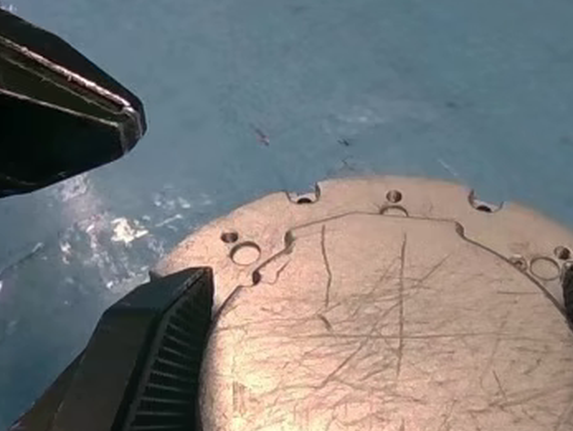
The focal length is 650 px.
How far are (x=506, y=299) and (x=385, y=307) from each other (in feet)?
0.06

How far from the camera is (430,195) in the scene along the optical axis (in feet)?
0.39

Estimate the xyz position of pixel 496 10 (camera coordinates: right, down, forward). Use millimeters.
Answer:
(78, -76, 239)

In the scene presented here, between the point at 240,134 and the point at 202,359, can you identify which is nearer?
the point at 202,359

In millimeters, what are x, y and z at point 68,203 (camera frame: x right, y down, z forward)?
(-61, -3, 189)

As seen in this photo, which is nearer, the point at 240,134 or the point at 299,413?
the point at 299,413

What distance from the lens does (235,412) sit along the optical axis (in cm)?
8.7

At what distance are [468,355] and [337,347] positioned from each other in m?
0.02

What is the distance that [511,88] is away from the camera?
21.1cm

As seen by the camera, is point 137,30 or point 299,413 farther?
point 137,30

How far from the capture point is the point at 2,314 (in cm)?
16.5

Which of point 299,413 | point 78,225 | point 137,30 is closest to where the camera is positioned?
point 299,413

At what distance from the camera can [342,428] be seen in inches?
3.30

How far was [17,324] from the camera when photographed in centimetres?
16.2

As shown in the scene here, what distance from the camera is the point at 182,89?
8.73 inches

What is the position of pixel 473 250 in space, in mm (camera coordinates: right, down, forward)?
(30, 6, 105)

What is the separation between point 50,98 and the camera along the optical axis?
0.10 m

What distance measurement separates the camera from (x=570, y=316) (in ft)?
0.32

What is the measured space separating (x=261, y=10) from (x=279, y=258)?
166 mm

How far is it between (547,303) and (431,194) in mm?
30

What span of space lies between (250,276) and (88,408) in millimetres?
42

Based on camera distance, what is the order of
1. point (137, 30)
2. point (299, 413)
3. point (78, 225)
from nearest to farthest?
1. point (299, 413)
2. point (78, 225)
3. point (137, 30)

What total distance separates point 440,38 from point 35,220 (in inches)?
5.77
